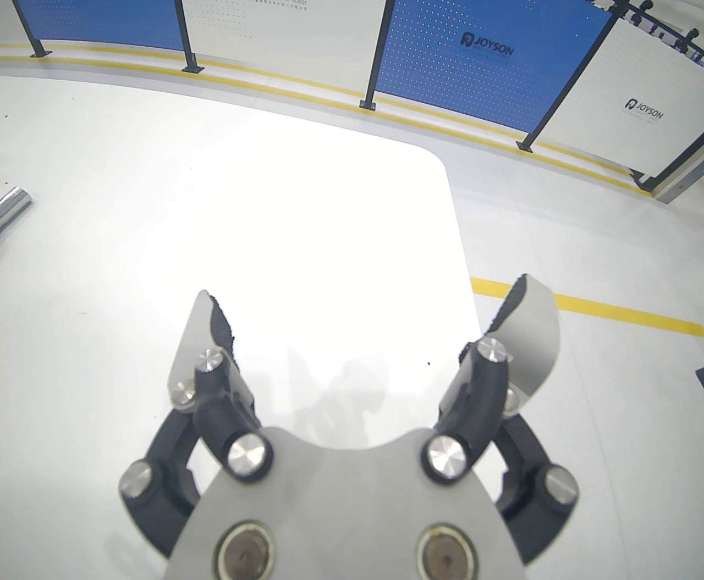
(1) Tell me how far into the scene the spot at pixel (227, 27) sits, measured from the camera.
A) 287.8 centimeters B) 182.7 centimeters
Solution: B) 182.7 centimeters
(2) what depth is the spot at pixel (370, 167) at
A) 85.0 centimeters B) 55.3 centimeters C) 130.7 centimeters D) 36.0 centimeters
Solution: D) 36.0 centimeters
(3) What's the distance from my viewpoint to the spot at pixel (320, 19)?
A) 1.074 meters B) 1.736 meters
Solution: B) 1.736 meters
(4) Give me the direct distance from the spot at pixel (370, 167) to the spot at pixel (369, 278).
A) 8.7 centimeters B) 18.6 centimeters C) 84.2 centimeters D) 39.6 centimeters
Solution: B) 18.6 centimeters
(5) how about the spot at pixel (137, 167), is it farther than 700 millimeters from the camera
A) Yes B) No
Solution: B) No
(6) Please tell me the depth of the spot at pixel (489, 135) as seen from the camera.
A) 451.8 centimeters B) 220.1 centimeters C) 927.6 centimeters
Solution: B) 220.1 centimeters
